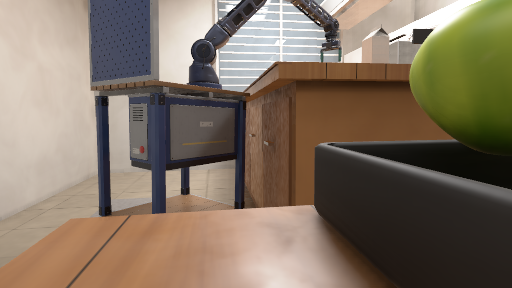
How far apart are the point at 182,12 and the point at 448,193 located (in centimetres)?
398.2

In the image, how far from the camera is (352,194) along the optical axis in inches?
4.90

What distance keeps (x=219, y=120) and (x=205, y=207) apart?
55.3 centimetres

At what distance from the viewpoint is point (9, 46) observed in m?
2.058

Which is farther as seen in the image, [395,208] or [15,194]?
[15,194]

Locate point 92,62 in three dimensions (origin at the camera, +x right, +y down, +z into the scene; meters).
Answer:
(-0.825, -0.411, 1.407)

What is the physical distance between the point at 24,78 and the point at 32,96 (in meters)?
0.157

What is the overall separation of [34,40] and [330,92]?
2584 millimetres

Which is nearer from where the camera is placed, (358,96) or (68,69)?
(358,96)

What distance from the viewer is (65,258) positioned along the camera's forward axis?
0.407 feet

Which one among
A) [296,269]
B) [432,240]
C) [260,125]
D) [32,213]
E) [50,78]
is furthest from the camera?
[50,78]

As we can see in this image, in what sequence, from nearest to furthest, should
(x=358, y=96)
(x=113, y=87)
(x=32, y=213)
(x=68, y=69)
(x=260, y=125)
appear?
(x=358, y=96) < (x=113, y=87) < (x=260, y=125) < (x=32, y=213) < (x=68, y=69)

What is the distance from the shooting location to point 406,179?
89 millimetres

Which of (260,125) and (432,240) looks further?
(260,125)

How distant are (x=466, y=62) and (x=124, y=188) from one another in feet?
10.074

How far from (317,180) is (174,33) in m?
3.830

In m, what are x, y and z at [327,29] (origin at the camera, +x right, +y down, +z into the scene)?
(0.468, -0.749, 1.824)

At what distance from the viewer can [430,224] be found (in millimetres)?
79

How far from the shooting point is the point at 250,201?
2328mm

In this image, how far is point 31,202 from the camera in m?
2.261

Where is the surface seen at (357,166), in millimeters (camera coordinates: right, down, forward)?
(43, 10, 119)

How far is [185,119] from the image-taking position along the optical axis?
1276 millimetres

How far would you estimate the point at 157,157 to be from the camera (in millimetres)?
1154
